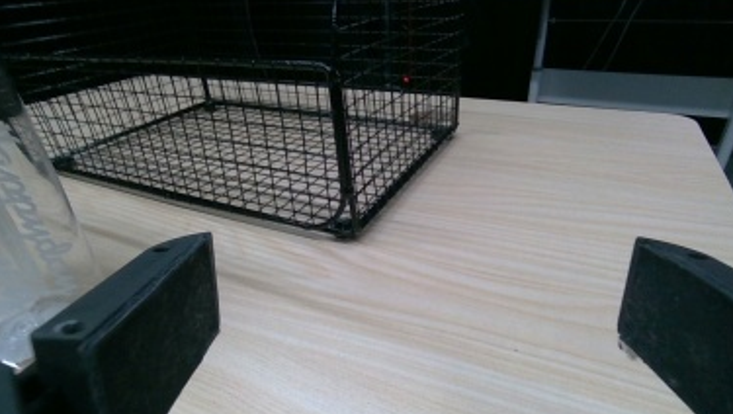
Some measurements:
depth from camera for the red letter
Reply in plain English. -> I can't tell, because I don't see any red letter.
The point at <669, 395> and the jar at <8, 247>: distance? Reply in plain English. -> About 25.5 centimeters.
